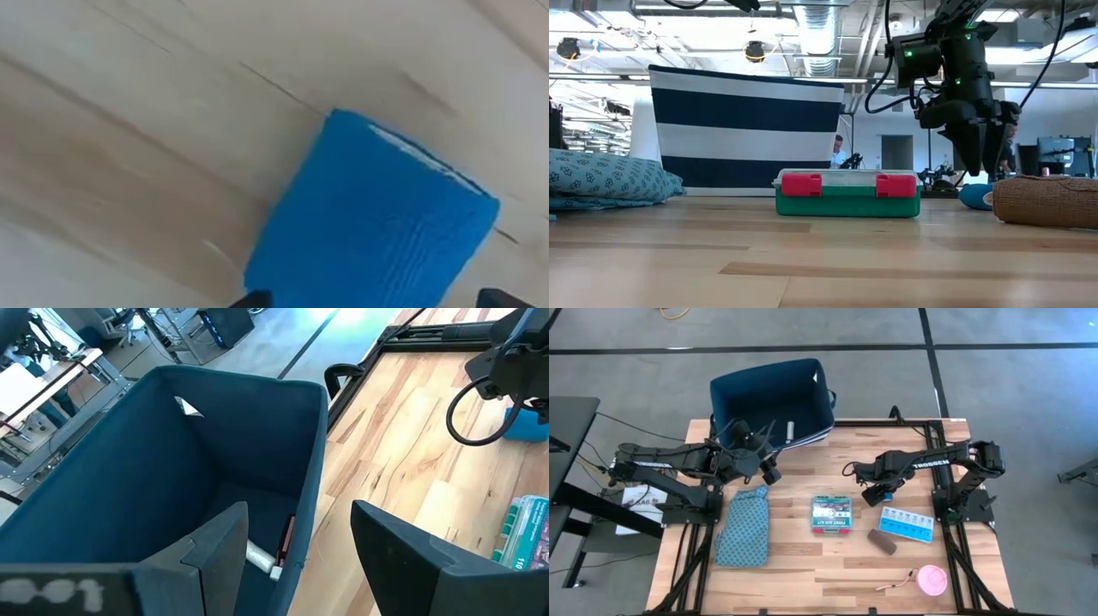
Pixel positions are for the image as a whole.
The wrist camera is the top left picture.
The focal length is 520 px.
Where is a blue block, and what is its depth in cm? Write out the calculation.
Pixel: (372, 233)
Edge pixels: (282, 194), (445, 291)
Size in the image = sqrt((445 - 282)^2 + (291 - 194)^2) = 190 px
Physical size ≈ 4.8 cm
Depth = focal length * physical size / size in the image = 520 * 4.8 / 190 = 13.1 cm
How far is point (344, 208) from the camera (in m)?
0.124
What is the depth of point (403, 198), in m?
0.122
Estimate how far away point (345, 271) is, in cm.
12.6
